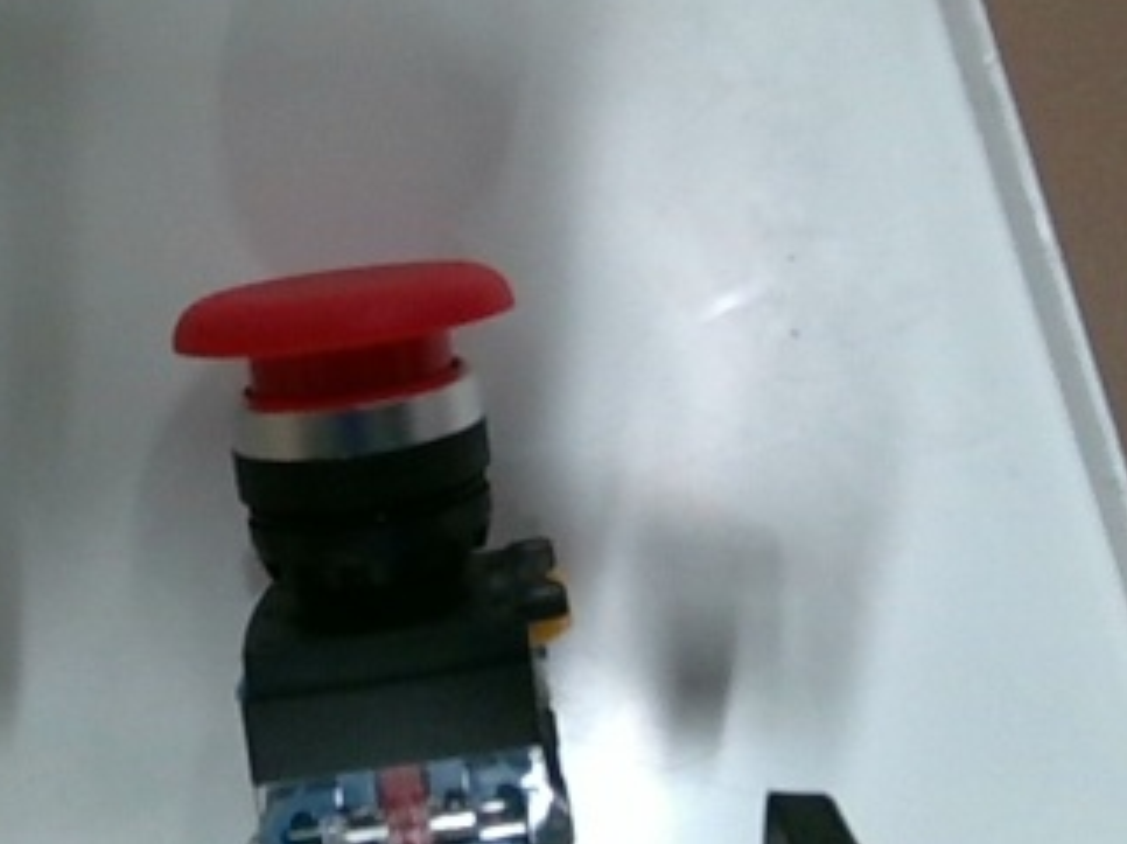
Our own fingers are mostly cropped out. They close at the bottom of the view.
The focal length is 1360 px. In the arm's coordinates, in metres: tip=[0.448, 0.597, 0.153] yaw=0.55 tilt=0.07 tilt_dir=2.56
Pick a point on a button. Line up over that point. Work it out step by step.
Button: at (372, 607)
Going straight down, the gripper lands at: (378, 824)
Offset right in the image ≈ 0.001 m
Offset up in the image ≈ 0.029 m
Image right, in the arm's axes = (cos(yaw), sin(yaw)) = (cos(0.55), sin(0.55)) = (0.853, 0.523)
Image up, in the arm's axes = (-sin(yaw), cos(yaw)) = (-0.523, 0.853)
Move = offset right × image right + offset up × image up = 0.001 × (0.853, 0.523) + 0.029 × (-0.523, 0.853) = (-0.014, 0.025) m
Target = tip + move = (0.448, 0.597) + (-0.014, 0.025) = (0.434, 0.622) m
Distance to move = √((-0.014)² + 0.025²) = 0.029 m
Lined up before moving (within 0.02 m)? 0.029 ≥ 0.02, so no
